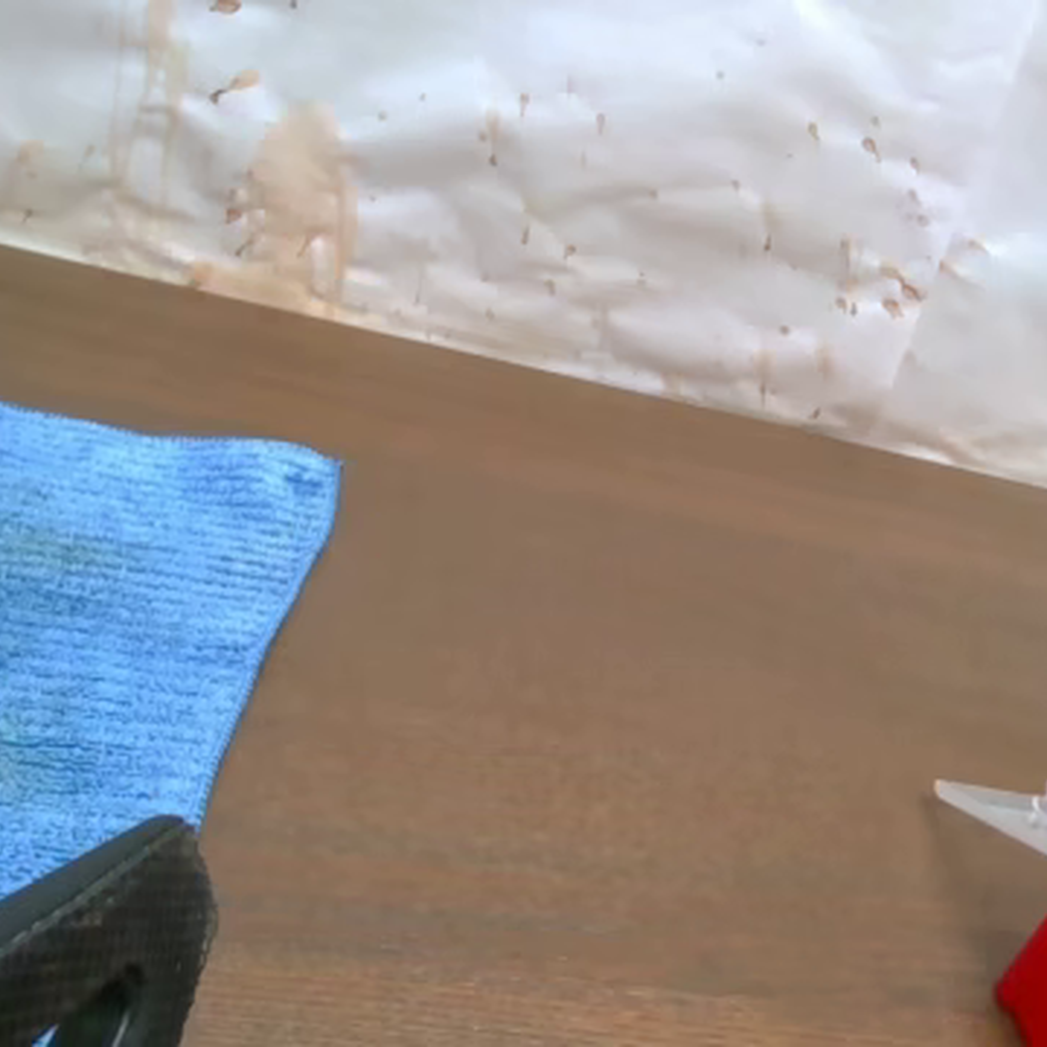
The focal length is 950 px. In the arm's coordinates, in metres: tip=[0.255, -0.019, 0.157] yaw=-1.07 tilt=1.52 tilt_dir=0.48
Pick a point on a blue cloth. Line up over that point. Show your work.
Blue cloth: pixel (15, 571)
Where the gripper would land: below the image
Error right in the image ≈ -0.194 m
Error up in the image ≈ 0.195 m
Image right, in the arm's axes = (cos(yaw), sin(yaw)) = (cos(-1.07), sin(-1.07)) = (0.480, -0.877)
Image up, in the arm's axes = (-sin(yaw), cos(yaw)) = (0.877, 0.480)
Move = error right * image right + error up * image up = -0.194 * (0.480, -0.877) + 0.195 * (0.877, 0.480) = (0.078, 0.264) m
Target = tip + move = (0.255, -0.019) + (0.078, 0.264) = (0.333, 0.245) m
Length of the move = sqrt(0.078^2 + 0.264^2) = 0.275 m
Lined up already (within 0.02 m)? 0.275 >= 0.02, so no
